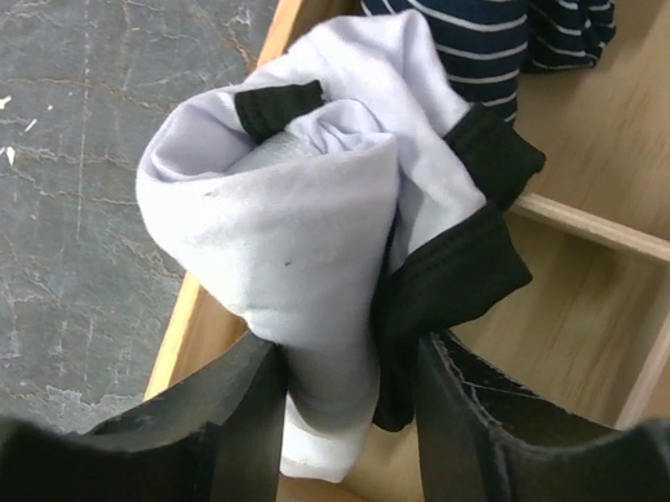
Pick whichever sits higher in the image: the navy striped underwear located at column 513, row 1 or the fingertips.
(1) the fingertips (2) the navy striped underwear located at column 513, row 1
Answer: 2
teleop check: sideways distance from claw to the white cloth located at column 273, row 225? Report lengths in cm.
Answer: Left: 1.4 cm.
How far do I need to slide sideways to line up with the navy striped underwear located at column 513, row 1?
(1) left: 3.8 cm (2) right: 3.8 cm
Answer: 2
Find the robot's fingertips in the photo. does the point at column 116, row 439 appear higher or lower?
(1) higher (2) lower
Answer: 2
